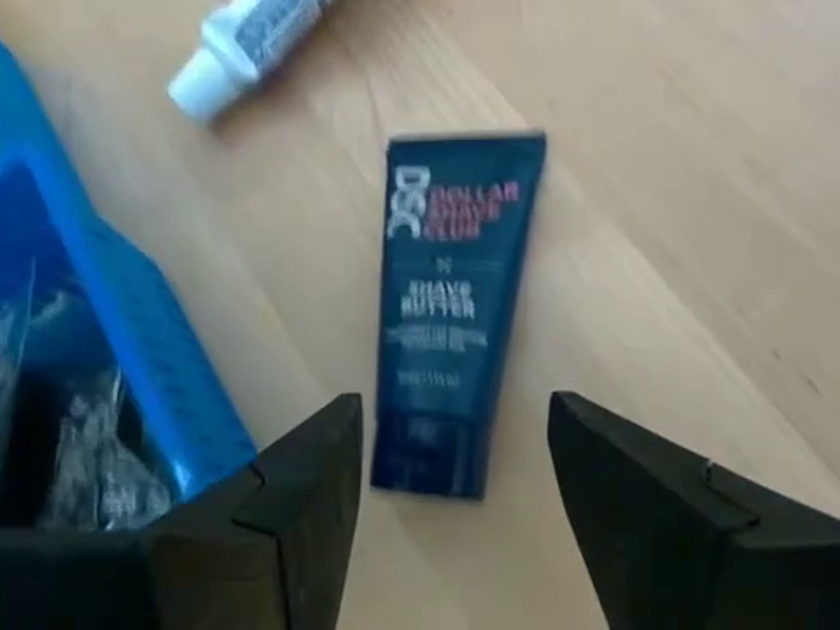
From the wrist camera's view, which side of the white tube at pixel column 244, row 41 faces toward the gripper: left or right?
right
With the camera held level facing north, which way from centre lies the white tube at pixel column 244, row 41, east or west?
west
